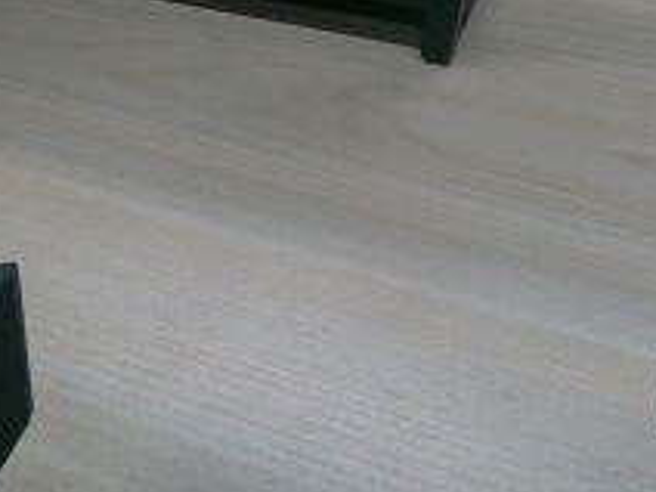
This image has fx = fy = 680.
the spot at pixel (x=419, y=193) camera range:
259 millimeters.
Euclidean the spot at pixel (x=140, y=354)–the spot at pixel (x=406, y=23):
227 millimeters.
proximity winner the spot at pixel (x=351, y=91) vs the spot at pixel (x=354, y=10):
The spot at pixel (x=351, y=91).
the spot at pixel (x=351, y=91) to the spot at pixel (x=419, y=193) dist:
71 millimeters.
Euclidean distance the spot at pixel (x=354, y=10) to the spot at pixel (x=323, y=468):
249 millimeters.
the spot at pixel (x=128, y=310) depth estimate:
213 millimeters.
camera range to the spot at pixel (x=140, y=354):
202 millimeters.
